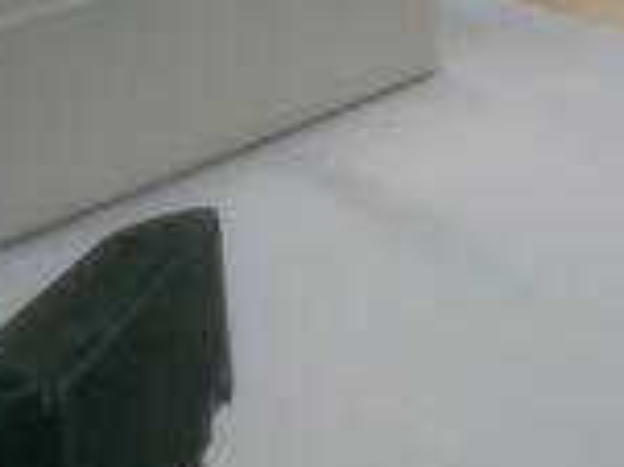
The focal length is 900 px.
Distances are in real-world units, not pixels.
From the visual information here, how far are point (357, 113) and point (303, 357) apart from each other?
189 mm

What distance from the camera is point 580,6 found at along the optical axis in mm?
620

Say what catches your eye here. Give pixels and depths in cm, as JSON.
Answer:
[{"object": "bin", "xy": [142, 47], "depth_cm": 40.1}]

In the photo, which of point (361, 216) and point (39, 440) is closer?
point (39, 440)

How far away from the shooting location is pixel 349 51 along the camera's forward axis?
0.458m

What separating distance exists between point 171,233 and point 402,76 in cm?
40.7

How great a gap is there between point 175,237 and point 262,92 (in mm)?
358

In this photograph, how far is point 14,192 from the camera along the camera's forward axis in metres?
0.402

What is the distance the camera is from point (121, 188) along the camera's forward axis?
16.72 inches

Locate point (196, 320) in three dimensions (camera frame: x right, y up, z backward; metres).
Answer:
(-0.011, -0.008, -0.090)

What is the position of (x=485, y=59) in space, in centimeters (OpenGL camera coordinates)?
(10.0, 10.0, -50.7)

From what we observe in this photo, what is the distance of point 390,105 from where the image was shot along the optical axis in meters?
0.474

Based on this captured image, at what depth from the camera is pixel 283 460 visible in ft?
0.909

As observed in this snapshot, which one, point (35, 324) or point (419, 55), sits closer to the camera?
point (35, 324)

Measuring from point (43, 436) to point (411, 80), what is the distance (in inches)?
17.62

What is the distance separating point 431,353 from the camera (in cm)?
30.4

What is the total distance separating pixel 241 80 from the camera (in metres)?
0.433

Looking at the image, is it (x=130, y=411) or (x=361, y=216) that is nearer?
(x=130, y=411)
